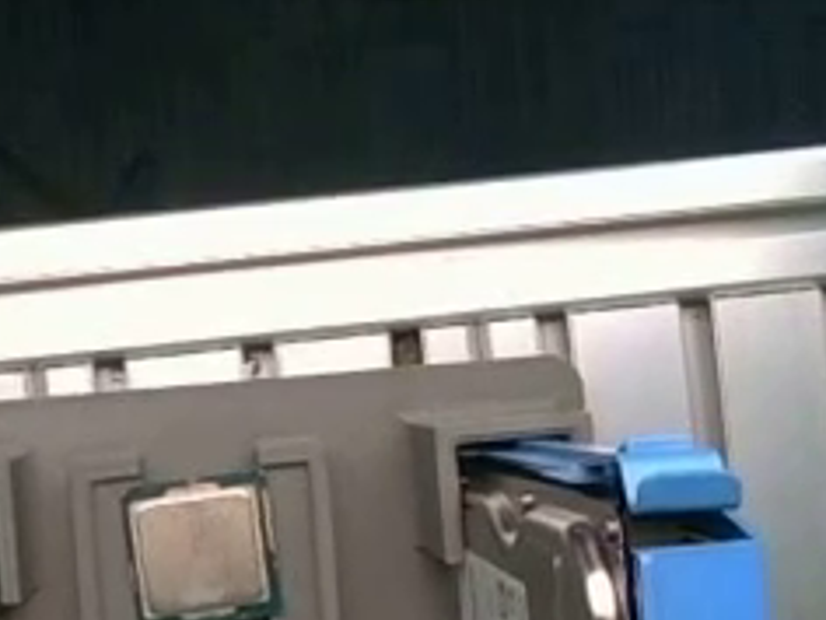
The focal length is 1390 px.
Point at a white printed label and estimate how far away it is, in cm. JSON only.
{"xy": [495, 604], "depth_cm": 29.8}
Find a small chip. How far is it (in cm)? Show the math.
Pixel: (197, 534)
Edges: (136, 563), (268, 546)
Apparent span = sqrt((268 - 136)^2 + (563 - 546)^2) = 133 px
True span ≈ 3.3 cm
Depth = focal length * true span / apparent span = 1390 * 3.3 / 133 = 34.5 cm
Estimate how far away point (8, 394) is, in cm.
36.7
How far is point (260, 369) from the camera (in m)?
0.372
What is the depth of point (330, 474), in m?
0.362
